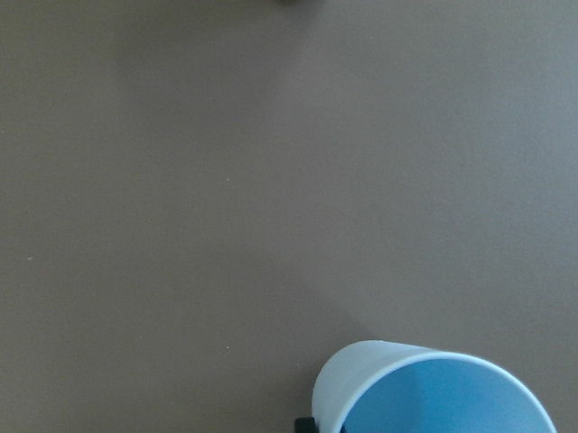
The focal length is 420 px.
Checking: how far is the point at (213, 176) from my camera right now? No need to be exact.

20 cm.

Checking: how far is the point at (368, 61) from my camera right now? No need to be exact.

22 cm.

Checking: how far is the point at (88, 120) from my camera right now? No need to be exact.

20 cm.

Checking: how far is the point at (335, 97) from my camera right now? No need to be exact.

22 cm.

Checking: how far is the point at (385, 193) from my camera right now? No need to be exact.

22 cm.

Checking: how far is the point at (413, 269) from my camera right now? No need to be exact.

22 cm.

